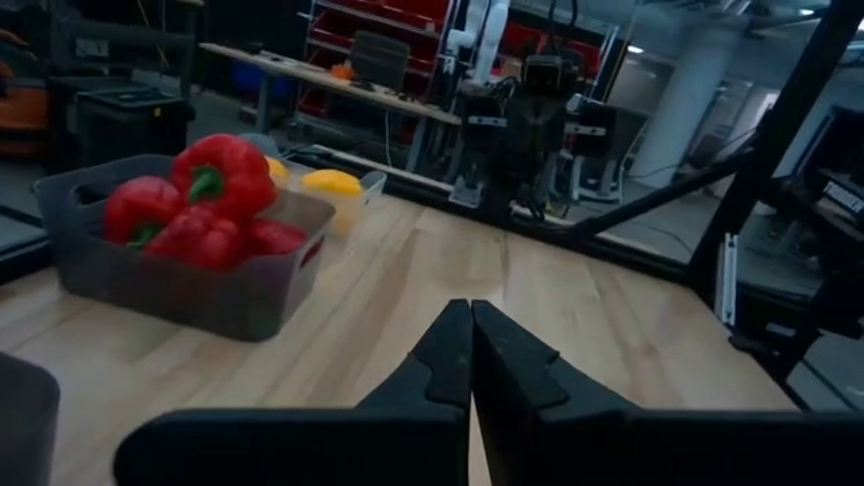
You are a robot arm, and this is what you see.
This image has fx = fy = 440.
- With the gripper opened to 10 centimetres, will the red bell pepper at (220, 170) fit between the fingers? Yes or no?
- Yes.
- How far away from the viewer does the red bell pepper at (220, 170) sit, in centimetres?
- From the viewpoint of this photo, the red bell pepper at (220, 170) is 35.3 centimetres away.
